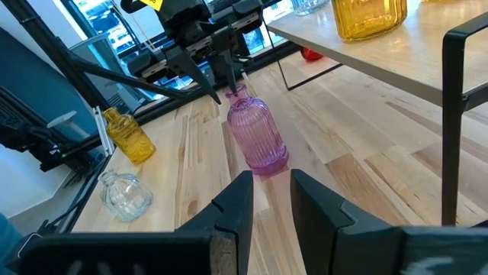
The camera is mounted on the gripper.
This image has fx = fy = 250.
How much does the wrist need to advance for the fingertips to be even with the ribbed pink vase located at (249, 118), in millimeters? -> Roughly 199 millimeters.
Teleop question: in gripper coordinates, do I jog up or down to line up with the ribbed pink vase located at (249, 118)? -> The gripper should go down.
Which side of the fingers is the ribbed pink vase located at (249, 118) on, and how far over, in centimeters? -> Estimate: 1 centimeter to the left.
